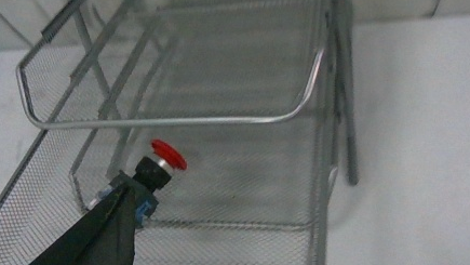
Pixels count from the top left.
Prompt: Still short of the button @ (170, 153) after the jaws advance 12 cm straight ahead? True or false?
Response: True.

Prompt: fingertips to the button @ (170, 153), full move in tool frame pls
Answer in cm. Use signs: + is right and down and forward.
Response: -8.1, 15.0, 20.0

